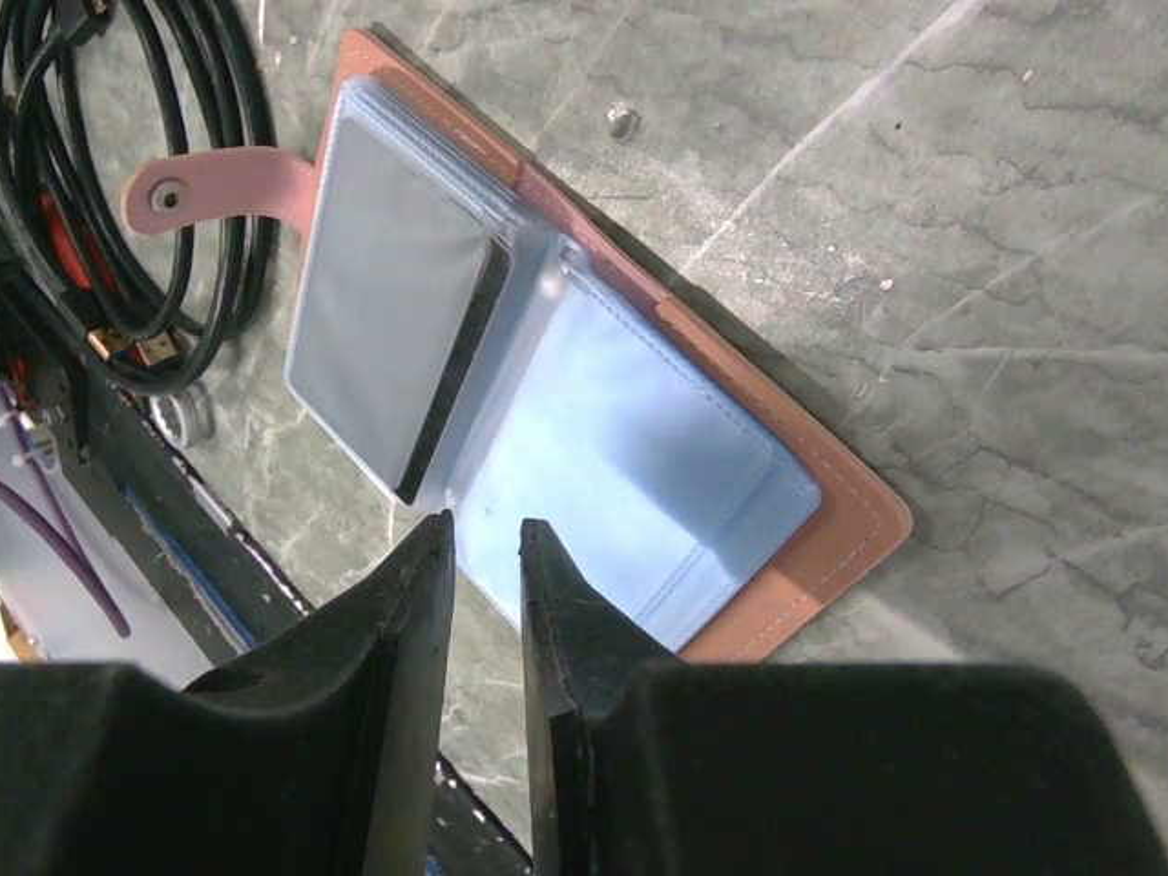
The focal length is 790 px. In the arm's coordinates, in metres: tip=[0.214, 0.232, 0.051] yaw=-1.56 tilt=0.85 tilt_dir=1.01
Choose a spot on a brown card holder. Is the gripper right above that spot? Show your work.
Brown card holder: pixel (239, 181)
Going straight down, the gripper lands at: (590, 475)
Error right in the image ~ -0.111 m
Error up in the image ~ 0.051 m
Image right, in the arm's axes = (cos(yaw), sin(yaw)) = (cos(-1.56), sin(-1.56)) = (0.011, -1.000)
Image up, in the arm's axes = (-sin(yaw), cos(yaw)) = (1.000, 0.011)
Move = error right * image right + error up * image up = -0.111 * (0.011, -1.000) + 0.051 * (1.000, 0.011) = (0.050, 0.112) m
Target = tip + move = (0.214, 0.232) + (0.050, 0.112) = (0.264, 0.344) m
Length of the move = sqrt(0.050**2 + 0.112**2) = 0.123 m
Lined up (within 0.02 m)? 0.123 >= 0.02, so no
